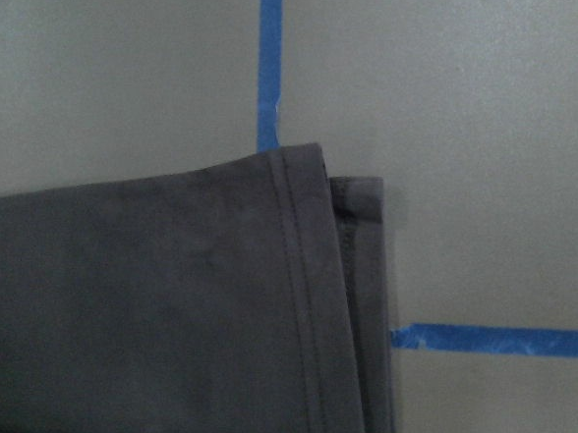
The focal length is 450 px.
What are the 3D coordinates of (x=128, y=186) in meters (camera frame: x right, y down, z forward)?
(-0.071, -0.014, 0.203)

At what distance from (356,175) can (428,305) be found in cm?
5.9

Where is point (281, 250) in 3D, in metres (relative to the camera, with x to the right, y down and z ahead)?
(-0.003, 0.014, 0.184)

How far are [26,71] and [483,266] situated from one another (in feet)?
0.742

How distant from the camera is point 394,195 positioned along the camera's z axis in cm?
18.3

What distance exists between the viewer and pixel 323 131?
192 millimetres

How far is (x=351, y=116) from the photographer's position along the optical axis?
191 millimetres

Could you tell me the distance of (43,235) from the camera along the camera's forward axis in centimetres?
20.7

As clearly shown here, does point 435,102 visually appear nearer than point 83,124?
Yes

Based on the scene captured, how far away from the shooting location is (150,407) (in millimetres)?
186

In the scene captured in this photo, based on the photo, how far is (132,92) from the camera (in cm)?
21.0

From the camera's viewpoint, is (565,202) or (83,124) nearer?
(565,202)

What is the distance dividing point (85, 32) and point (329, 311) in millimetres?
174

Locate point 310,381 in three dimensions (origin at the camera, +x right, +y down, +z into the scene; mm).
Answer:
(8, 63, 175)

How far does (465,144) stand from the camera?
0.181m

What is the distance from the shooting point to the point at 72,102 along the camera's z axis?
21.5cm

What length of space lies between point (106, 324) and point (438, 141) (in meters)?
0.158

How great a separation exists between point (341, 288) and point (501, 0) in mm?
137

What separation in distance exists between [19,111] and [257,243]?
13.5 centimetres

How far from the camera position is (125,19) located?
0.708ft

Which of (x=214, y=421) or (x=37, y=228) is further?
(x=37, y=228)
